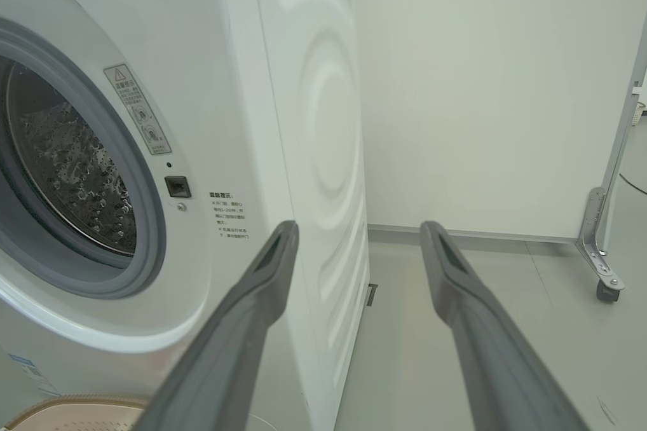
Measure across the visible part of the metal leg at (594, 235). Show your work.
Actual size ~ 26.5 cm
Edges: (587, 200), (607, 301)
Apparent size = sqrt((607 - 587)**2 + (301 - 200)**2) = 103 px
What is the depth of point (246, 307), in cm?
7.5
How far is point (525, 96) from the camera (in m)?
0.738
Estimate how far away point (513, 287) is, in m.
0.830
